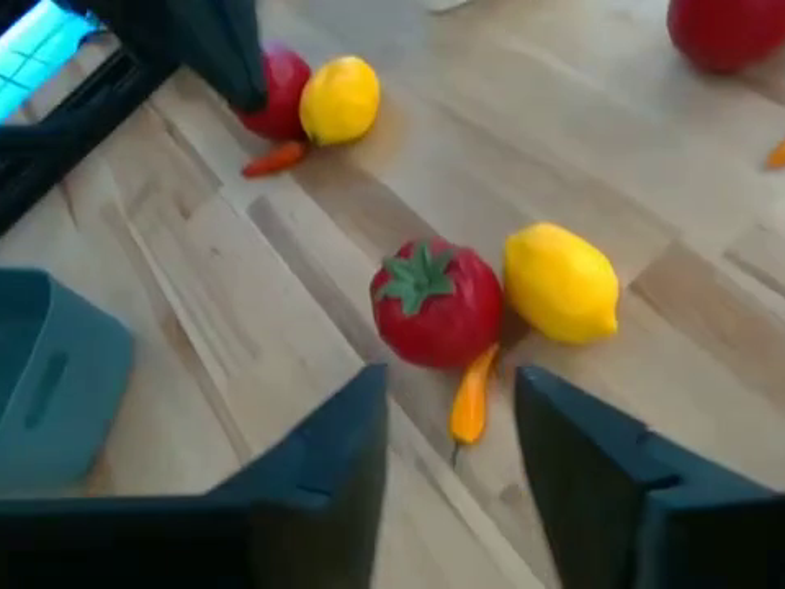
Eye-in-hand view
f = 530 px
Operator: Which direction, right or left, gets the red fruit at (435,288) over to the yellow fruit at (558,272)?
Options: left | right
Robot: right
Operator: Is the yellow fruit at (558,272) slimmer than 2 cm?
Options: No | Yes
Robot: No
